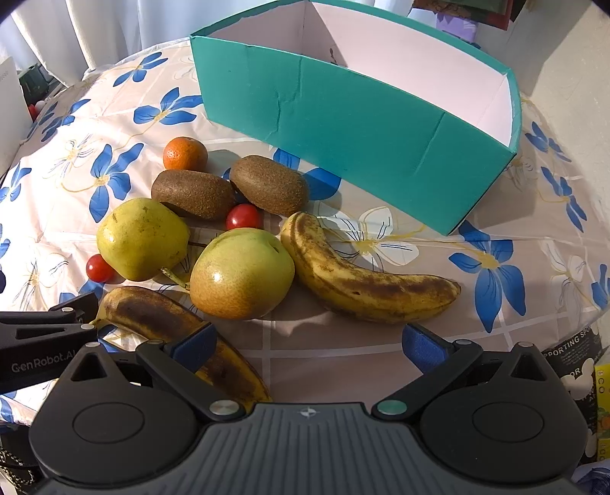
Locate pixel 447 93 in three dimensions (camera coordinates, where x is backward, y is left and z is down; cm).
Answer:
(-29.3, -18.1, -21.3)

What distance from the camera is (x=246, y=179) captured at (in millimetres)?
204

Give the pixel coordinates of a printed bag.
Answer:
[572,350]

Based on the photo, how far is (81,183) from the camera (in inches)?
9.55

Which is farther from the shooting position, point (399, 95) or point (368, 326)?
point (368, 326)

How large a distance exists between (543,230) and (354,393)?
0.277 metres

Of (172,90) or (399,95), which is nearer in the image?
(399,95)

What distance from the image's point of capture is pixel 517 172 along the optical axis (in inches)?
10.99

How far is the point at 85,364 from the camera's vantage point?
6.2 centimetres

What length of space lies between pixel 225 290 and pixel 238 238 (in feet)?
0.103

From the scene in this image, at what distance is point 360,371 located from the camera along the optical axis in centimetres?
18.3

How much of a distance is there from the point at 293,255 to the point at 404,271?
90 mm

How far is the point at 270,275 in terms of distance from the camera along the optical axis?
15.9 centimetres

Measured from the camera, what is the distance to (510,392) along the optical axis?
0.052 metres

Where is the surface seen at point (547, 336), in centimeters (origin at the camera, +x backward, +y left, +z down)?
(-19.3, -23.0, 7.7)

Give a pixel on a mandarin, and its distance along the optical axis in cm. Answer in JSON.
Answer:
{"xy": [185, 153], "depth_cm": 21.6}

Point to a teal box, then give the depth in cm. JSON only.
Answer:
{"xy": [355, 122], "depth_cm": 18.8}

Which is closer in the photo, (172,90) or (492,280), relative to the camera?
(492,280)

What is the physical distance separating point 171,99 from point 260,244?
0.947 ft

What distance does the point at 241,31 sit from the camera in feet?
0.763
